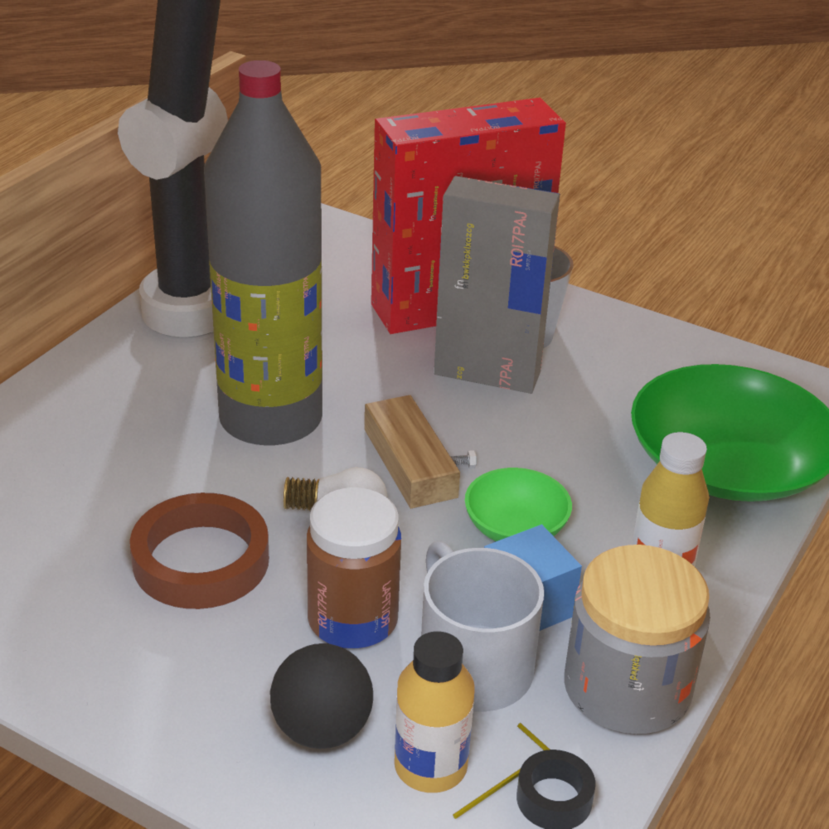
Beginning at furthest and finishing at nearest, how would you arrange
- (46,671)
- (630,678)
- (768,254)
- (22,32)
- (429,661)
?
(22,32) > (768,254) > (46,671) > (630,678) > (429,661)

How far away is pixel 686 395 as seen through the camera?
1.210 meters

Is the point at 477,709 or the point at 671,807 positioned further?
the point at 671,807

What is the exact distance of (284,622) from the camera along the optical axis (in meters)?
1.006

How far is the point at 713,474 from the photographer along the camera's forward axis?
1.151 meters

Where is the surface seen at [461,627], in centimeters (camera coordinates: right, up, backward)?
(3.0, -13.6, -90.4)

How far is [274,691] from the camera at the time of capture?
0.894m

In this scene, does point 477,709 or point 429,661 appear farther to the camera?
point 477,709

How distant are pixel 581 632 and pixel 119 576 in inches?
13.76

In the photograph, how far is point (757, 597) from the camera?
1.044 m

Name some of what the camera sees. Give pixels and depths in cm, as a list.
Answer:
- box (494, 283): 118.2 cm
- jar (637, 638): 88.2 cm

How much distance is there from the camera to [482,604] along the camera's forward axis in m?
0.993

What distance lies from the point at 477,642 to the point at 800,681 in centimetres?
114.0

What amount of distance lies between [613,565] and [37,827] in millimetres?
967

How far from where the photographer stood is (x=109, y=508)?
109.7 cm

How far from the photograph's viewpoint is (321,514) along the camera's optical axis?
947mm

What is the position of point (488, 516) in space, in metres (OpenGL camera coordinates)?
(0.058, -0.079, -1.099)

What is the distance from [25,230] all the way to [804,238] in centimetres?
200.4
